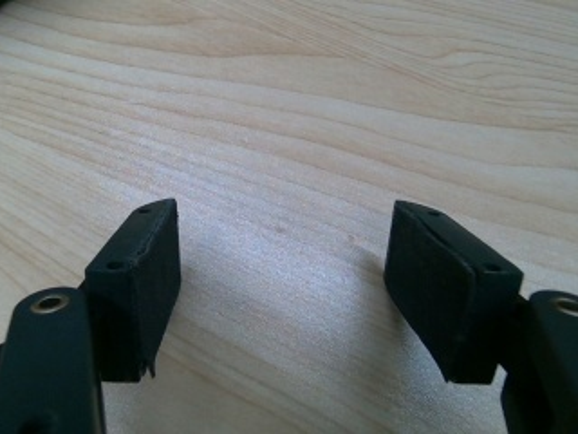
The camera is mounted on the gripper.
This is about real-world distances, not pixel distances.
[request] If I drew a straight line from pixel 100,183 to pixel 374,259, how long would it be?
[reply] 8.6 cm.
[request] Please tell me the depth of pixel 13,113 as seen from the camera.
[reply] 12.8 cm.
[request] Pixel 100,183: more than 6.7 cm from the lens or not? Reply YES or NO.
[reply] YES.
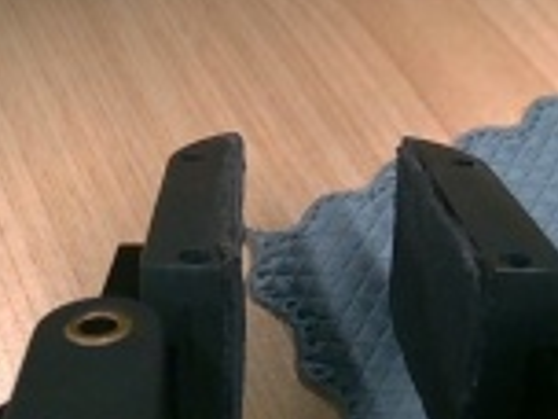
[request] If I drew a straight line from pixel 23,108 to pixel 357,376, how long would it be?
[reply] 7.0 cm.
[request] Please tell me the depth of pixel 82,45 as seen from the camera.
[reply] 13.7 cm.
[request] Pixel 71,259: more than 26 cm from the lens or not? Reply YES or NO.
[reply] NO.
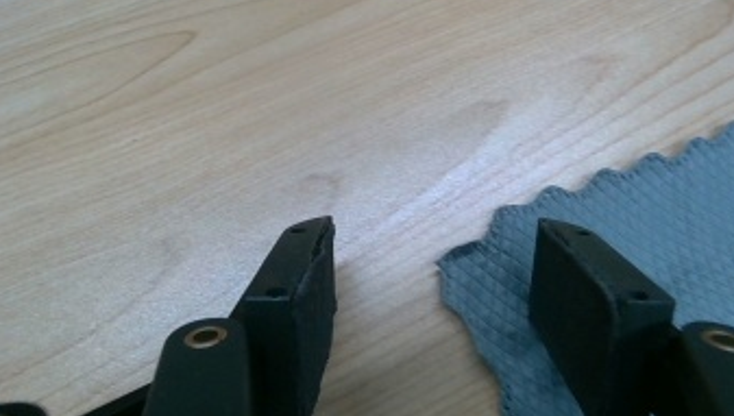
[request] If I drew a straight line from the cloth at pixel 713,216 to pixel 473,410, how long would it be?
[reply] 7.8 cm.
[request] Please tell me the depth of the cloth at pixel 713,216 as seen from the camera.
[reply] 11.5 cm.
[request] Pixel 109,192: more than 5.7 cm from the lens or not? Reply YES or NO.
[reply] YES.
